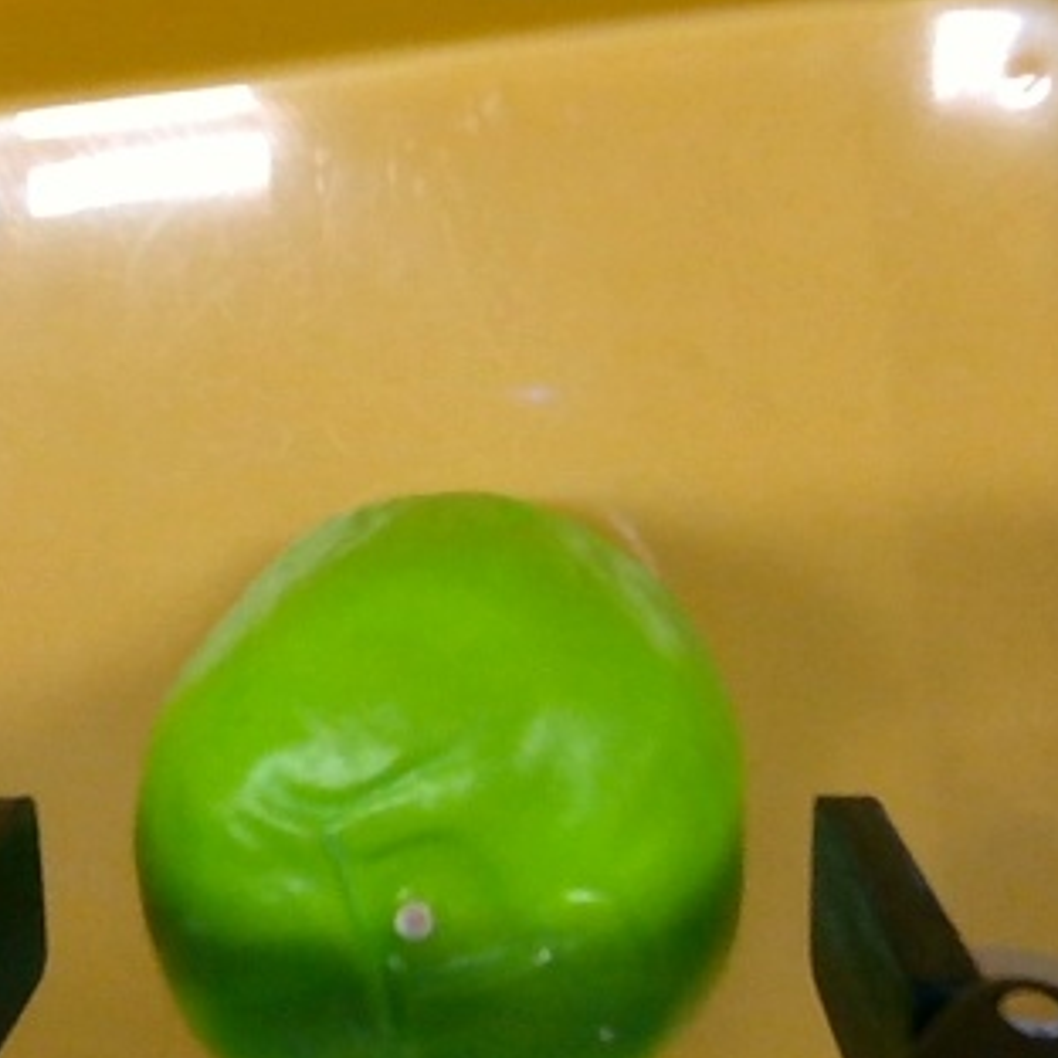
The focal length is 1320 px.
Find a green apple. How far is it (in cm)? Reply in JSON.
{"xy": [445, 781], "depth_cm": 12.6}
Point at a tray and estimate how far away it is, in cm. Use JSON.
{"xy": [852, 181], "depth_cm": 19.9}
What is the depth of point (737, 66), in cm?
19.9
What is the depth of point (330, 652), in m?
0.132
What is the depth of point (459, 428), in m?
0.201
